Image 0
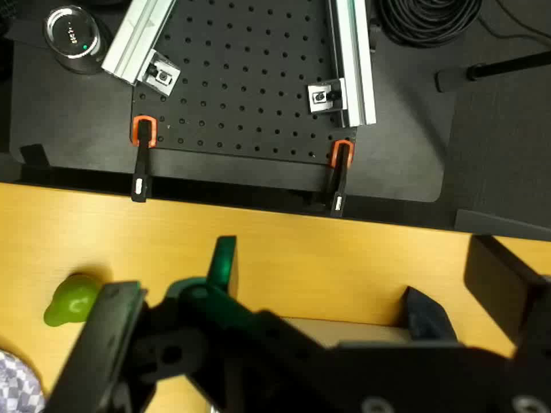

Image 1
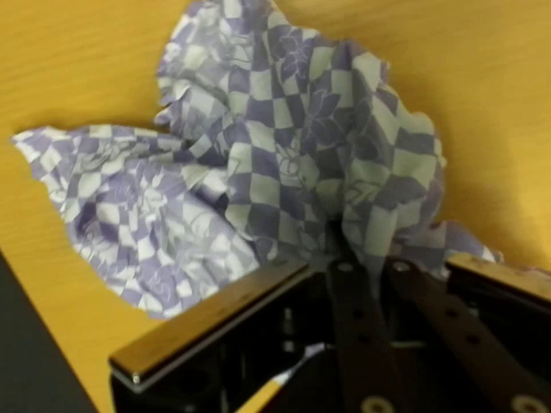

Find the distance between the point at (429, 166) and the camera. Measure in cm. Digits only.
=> 14.4
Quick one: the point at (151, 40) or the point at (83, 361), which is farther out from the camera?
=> point at (83, 361)
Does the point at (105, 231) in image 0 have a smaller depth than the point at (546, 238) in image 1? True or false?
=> False
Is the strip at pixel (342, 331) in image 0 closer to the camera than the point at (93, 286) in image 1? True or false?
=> False
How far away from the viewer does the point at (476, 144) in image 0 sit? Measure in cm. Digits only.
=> 157.0
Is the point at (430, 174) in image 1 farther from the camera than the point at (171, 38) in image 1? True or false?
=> False
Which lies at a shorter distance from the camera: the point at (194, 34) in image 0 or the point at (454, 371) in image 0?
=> point at (454, 371) in image 0
